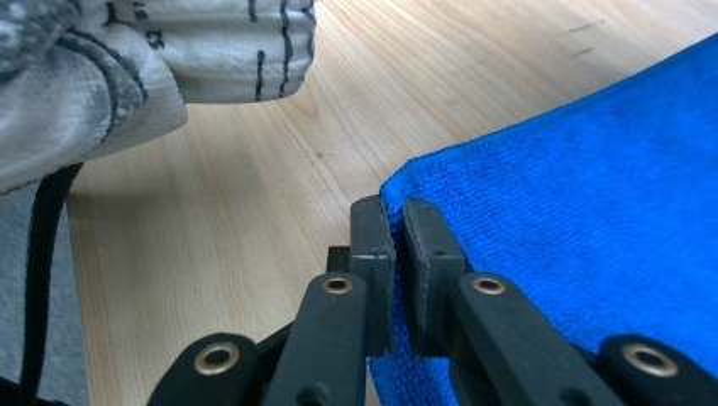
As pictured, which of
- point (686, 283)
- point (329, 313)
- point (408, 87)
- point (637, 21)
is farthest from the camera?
point (637, 21)

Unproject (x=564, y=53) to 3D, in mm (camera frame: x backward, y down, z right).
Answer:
(-230, -94, 130)

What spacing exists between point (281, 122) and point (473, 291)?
16.1 cm

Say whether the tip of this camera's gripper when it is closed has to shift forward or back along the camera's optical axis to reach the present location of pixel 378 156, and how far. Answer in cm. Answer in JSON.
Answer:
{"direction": "forward", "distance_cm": 7.4}

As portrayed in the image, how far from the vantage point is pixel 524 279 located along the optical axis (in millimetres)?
146

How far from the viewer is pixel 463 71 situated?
0.729 feet

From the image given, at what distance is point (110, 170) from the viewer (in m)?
0.186

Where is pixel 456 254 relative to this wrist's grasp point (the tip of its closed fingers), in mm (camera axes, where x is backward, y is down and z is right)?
(36, 4, 11)

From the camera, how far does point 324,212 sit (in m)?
0.169

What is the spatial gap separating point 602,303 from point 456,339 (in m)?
0.098

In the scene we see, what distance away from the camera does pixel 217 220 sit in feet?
0.550

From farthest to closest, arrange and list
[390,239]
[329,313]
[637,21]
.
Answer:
[637,21]
[390,239]
[329,313]

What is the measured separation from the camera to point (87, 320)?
14.3cm

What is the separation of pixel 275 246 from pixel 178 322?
47 millimetres

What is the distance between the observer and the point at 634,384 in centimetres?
4.9

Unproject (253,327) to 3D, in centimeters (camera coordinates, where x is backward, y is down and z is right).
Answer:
(-14.1, 4.8, -4.0)

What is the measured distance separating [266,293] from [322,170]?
6.6 centimetres

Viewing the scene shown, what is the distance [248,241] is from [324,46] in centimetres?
14.5

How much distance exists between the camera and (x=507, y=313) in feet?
0.200

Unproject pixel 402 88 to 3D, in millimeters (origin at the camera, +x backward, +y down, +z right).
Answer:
(-215, -67, 26)

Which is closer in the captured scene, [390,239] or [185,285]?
[390,239]

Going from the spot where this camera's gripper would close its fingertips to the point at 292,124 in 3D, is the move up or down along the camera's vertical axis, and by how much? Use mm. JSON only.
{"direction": "up", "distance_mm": 49}

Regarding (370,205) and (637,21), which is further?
(637,21)

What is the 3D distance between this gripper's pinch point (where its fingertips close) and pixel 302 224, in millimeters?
63

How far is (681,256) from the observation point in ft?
0.492

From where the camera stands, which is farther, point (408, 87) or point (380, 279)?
point (408, 87)

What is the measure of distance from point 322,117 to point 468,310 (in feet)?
0.523
